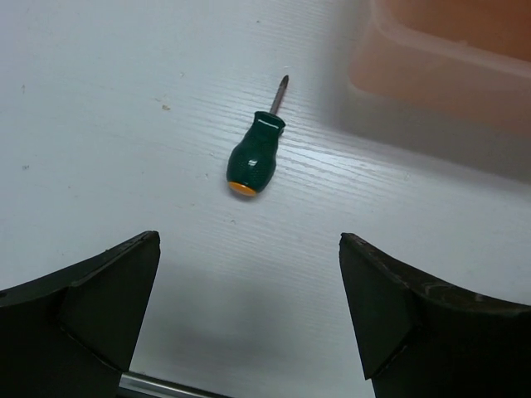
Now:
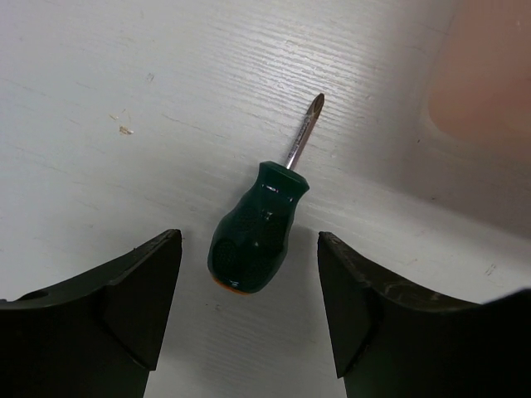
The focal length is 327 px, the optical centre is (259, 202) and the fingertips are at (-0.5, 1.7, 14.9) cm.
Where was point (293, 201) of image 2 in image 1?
[277, 132]
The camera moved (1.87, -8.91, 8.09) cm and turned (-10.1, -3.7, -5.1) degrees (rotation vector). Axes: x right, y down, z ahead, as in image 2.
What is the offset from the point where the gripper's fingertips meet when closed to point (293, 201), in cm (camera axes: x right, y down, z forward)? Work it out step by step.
Match in image 1: (277, 132)
Lens distortion: small
Without the rotation = (277, 132) rotated by (10.1, 3.7, 5.1) degrees = (309, 71)
Disparity in y = 71 − 201 = -130 px
Pixels from centre = 71 − 202 = -131 px
Depth = (focal length × move down − pixels from centre × move ahead) ÷ disparity = (327 × (-8.91) − (-131) × 8.09) ÷ (-130) = (-2913.57 − (-1059.79)) ÷ (-130) = -1853.78 ÷ (-130) = 14.3 cm
Right of the camera = (x − centre x) × depth ÷ focal length = (293 − 259) × 14.3 ÷ 327 = 1.5 cm
Down from the camera = (y − centre y) × depth ÷ focal length = (201 − 202) × 14.3 ÷ 327 = 0.0 cm
From the fingertips = (right, down, depth) − fingertips = (1.5, 0.0, 14.3) − (-0.5, 1.7, 14.9) = (2.0, -1.7, -0.6) cm
Between the fingers? maybe
